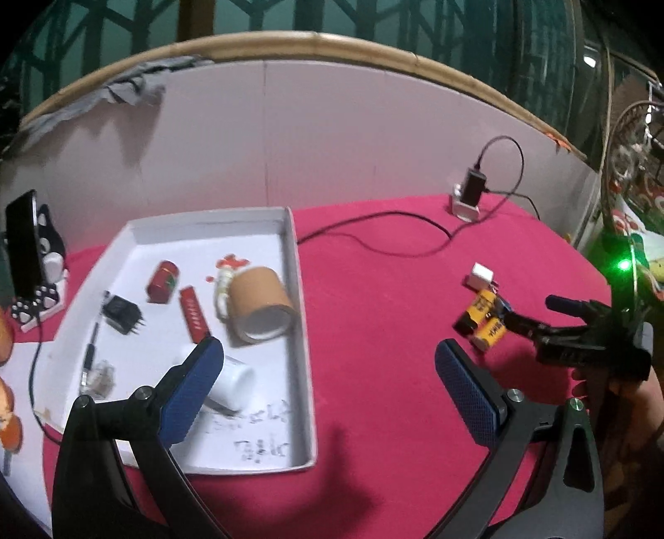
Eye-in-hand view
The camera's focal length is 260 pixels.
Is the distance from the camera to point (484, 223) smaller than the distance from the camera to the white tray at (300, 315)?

no

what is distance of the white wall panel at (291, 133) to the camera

approx. 0.34 meters

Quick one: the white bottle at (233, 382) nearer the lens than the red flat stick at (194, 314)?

yes

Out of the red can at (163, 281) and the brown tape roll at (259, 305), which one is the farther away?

the red can

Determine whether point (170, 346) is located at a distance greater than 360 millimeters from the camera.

no

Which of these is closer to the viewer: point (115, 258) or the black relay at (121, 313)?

the black relay at (121, 313)

